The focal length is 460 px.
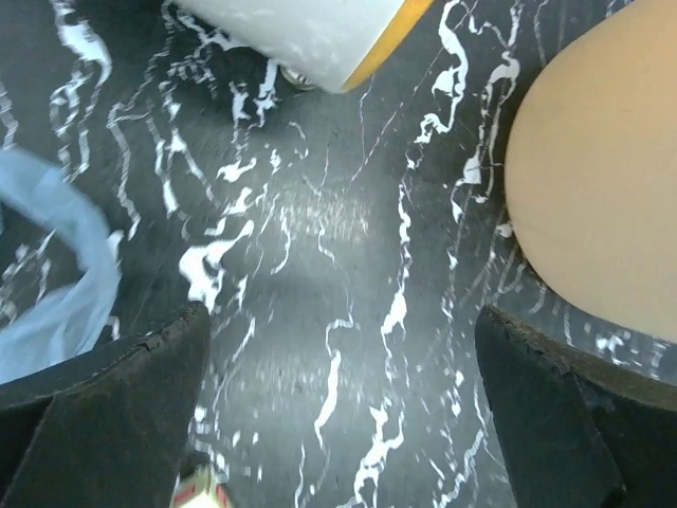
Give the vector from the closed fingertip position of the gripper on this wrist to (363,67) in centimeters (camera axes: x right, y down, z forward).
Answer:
(0.8, -8.2, 0.5)

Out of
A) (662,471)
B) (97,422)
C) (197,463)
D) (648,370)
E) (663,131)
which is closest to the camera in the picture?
(662,471)

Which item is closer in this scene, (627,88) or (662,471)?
(662,471)

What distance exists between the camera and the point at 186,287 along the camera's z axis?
0.27 metres

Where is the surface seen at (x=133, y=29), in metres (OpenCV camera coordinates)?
(-0.113, -0.125, 0.255)

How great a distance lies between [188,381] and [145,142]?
176 millimetres

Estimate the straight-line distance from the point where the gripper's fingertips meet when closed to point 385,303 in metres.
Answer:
0.16

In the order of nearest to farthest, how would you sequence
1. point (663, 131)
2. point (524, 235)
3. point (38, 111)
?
point (663, 131) < point (38, 111) < point (524, 235)

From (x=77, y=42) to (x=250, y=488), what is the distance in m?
0.28

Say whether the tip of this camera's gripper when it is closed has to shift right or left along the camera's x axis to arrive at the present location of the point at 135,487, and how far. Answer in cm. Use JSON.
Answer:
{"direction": "left", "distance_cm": 4.4}

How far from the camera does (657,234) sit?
20.6cm

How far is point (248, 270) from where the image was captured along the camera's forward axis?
10.96 inches

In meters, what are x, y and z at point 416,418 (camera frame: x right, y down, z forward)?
(0.054, 0.113, 0.312)

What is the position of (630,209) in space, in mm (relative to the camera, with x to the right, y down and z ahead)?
(141, -22, 215)

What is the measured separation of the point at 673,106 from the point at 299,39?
0.16 m

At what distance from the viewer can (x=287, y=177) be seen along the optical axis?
28.1 centimetres

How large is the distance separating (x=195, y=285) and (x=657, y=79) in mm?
255

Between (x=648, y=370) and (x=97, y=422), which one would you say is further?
(x=648, y=370)

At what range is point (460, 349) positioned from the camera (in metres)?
0.32

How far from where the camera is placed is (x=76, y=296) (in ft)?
0.78

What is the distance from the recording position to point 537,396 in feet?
0.32

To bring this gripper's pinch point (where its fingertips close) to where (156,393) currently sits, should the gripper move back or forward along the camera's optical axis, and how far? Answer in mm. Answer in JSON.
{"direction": "back", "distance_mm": 42}

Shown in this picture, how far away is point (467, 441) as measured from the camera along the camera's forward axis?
32.3 cm

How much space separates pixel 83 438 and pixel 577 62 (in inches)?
11.39

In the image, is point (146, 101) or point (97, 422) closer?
point (97, 422)

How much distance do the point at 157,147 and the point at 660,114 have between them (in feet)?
0.83

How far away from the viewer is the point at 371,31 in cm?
13.0
